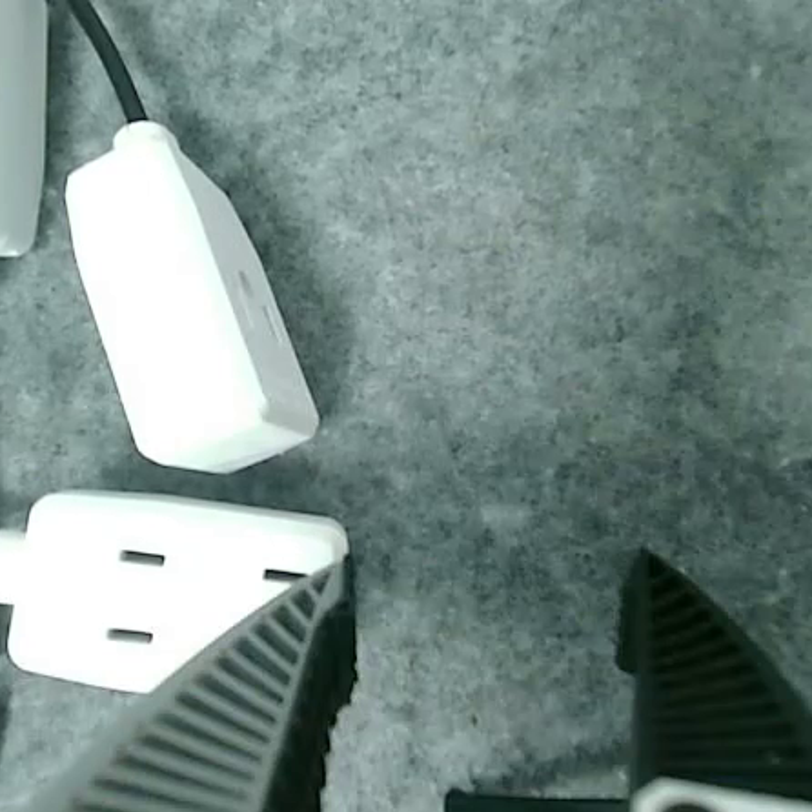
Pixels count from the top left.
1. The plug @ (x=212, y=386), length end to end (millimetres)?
55
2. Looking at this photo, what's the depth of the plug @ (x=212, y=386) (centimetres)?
11.9
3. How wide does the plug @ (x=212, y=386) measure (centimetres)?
3.0
